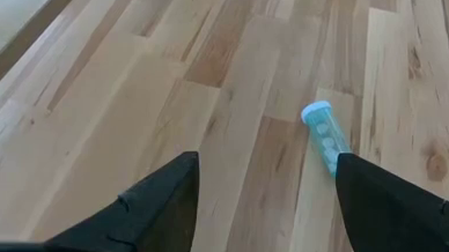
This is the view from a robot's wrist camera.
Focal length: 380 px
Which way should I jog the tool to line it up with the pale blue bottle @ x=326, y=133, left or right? right
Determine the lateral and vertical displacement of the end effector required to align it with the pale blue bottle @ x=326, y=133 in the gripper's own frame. 2.4 inches right, then 2.9 inches down
